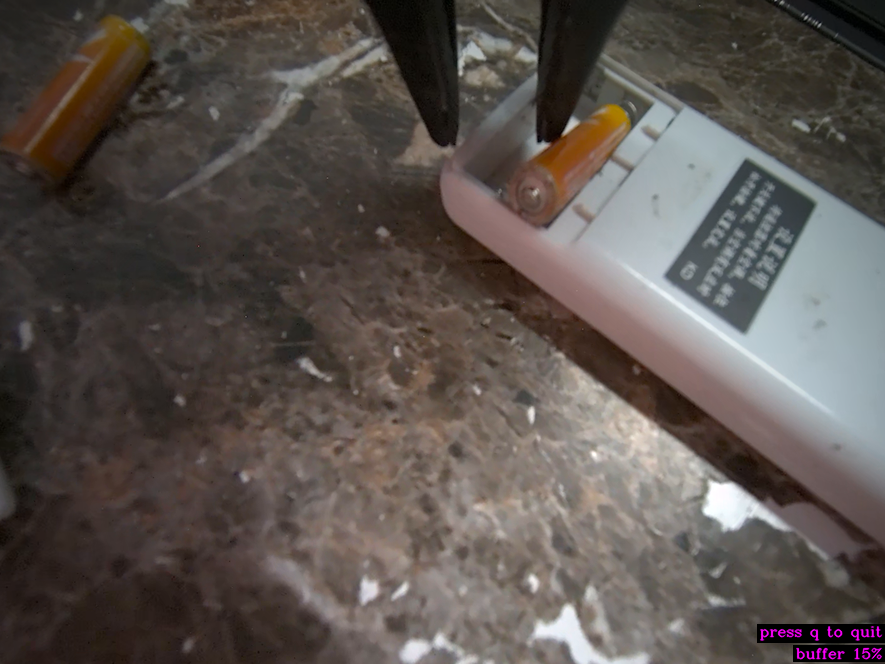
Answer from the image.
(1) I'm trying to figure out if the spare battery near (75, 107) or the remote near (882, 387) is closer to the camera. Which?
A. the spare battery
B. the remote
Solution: B
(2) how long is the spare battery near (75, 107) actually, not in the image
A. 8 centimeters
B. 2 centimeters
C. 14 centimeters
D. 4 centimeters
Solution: D
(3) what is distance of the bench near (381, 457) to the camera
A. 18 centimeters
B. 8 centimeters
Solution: B
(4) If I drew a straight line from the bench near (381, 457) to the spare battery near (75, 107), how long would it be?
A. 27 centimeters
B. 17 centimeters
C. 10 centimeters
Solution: C
